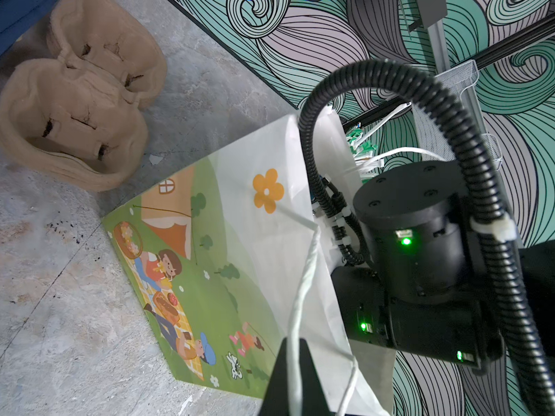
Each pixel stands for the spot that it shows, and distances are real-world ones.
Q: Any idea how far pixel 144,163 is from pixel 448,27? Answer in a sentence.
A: Pixel 144,163 and pixel 448,27 sit about 72.9 cm from each other.
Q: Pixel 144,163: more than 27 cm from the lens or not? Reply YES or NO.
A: YES.
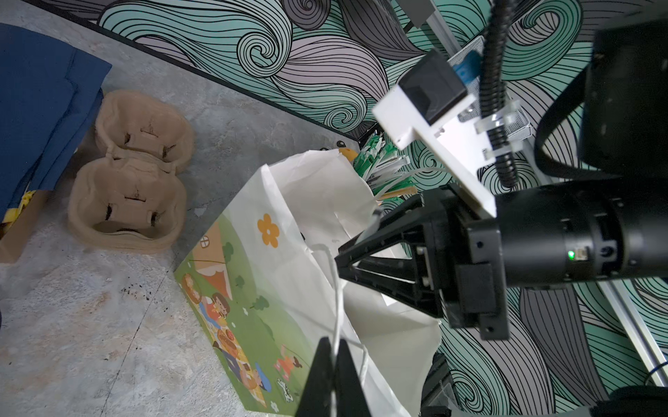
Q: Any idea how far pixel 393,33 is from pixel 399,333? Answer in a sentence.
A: Pixel 393,33 and pixel 399,333 sit about 65.3 cm from each other.
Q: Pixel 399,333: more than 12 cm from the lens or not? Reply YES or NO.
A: YES.
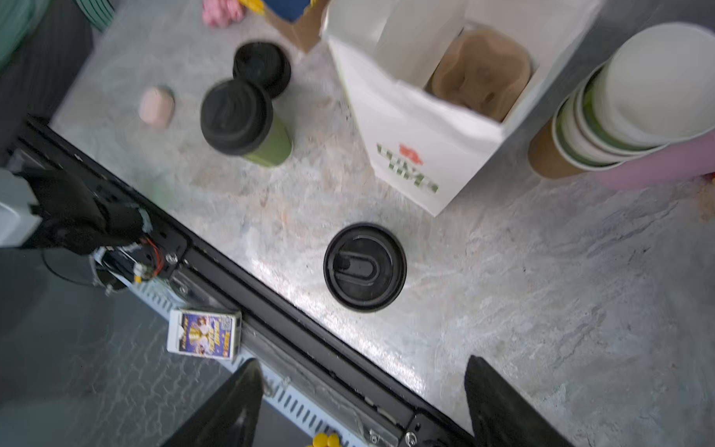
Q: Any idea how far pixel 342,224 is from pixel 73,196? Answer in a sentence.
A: Pixel 342,224 and pixel 73,196 sit about 33.1 cm from each other.
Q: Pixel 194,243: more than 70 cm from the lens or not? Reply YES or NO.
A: NO.
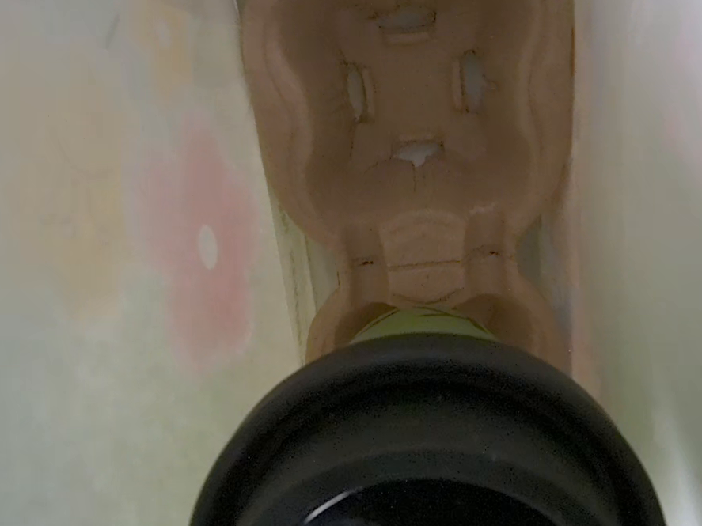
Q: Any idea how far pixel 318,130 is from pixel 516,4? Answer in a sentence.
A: Pixel 318,130 and pixel 516,4 sit about 7.7 cm from each other.
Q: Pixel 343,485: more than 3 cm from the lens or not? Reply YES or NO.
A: YES.
